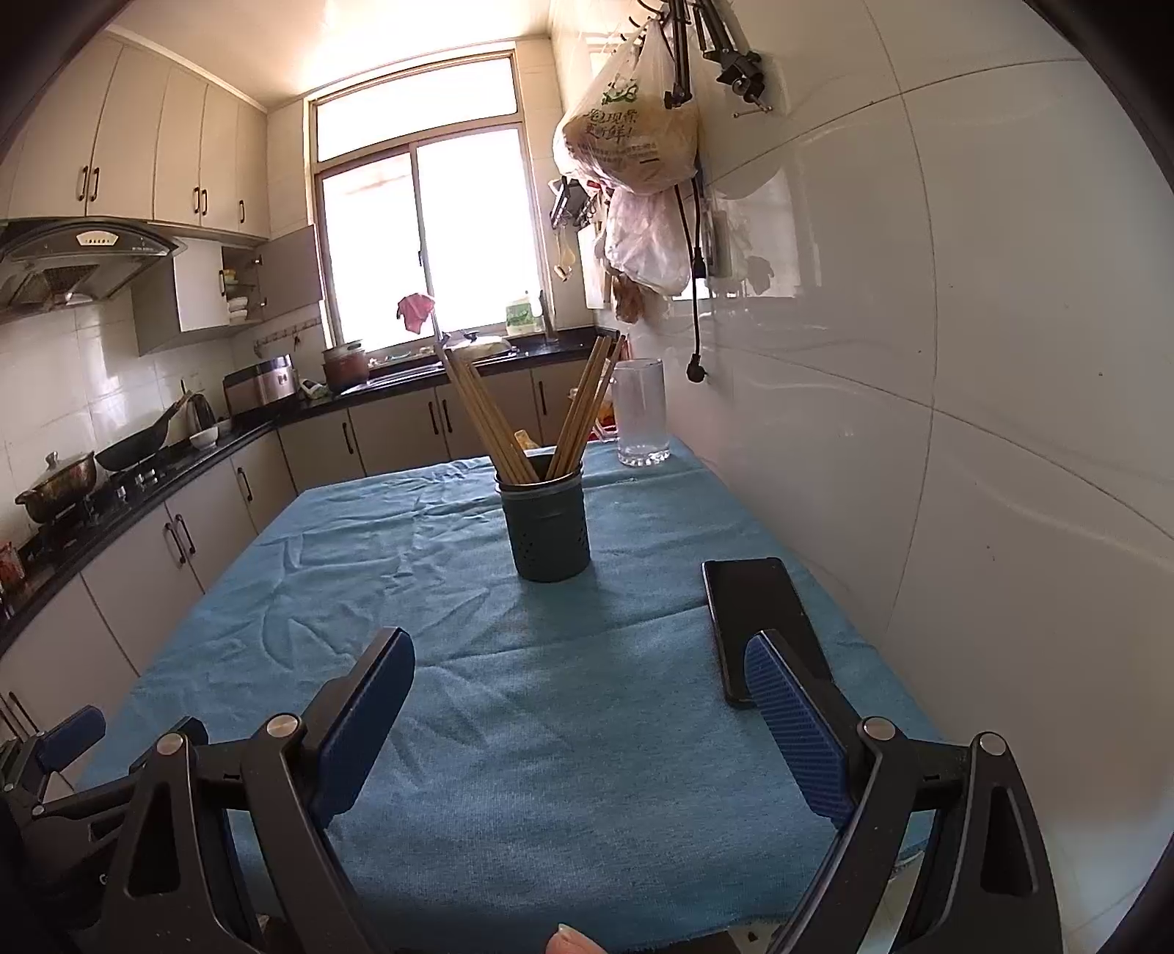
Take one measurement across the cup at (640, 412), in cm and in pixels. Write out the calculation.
Physical size ≈ 7.6 cm
Opposite edges: (615, 415), (666, 410)
Size in the image = sqrt((666 - 615)^2 + (415 - 410)^2) = 51 px
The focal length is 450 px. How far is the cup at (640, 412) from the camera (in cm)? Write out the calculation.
Distance = focal length * physical size / size in the image = 450 * 7.6 / 51 = 67.1 cm
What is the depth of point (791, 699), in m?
0.081
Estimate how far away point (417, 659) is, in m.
0.332
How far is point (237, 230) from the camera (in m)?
1.313
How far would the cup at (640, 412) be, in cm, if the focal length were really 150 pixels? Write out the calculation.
Distance = focal length * physical size / size in the image = 150 * 7.6 / 51 = 22.4 cm
